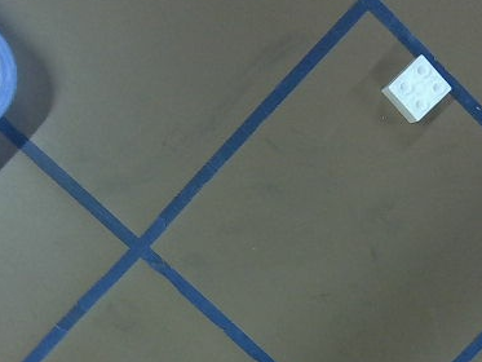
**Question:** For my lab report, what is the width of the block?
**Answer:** 35 mm.

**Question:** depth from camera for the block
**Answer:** 410 mm.

